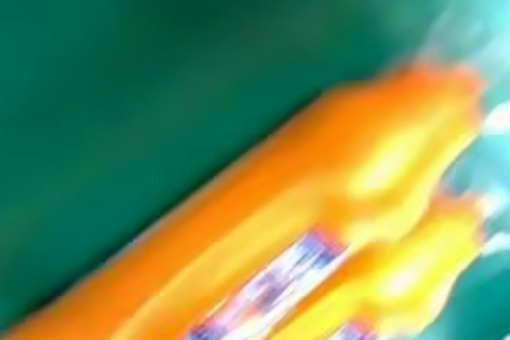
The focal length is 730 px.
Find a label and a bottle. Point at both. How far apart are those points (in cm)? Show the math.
Label: at (248, 315), depth ~ 34.4 cm
Bottle: at (327, 191), depth ~ 32.5 cm
Offset across the image ~ 6.8 cm
Depth offset = 34.4 - 32.5 = 1.9 cm
Total distance = sqrt(offset across the image**2 + depth offset**2) = sqrt(6.8**2 + 1.9**2) = 7.1 cm
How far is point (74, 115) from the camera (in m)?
0.30
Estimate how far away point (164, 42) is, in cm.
29.4
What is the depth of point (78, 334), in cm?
33.7
